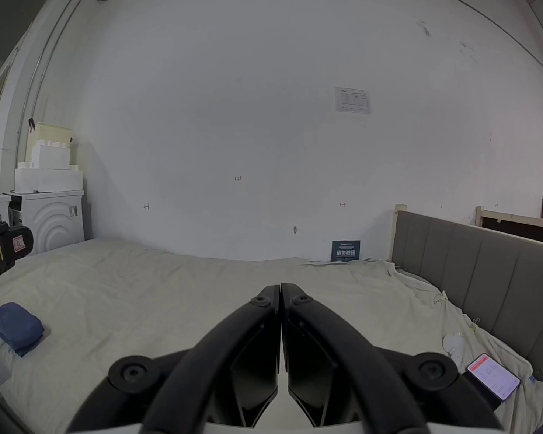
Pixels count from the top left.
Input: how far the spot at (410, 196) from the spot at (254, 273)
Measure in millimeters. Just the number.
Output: 1044
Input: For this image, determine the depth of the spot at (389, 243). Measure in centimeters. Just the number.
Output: 116.5
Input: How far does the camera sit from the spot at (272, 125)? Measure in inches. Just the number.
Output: 44.5
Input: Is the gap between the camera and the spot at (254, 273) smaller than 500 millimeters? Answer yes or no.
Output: no
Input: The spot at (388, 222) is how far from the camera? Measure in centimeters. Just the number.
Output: 116.4
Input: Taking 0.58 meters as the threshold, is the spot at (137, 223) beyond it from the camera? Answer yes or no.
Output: yes
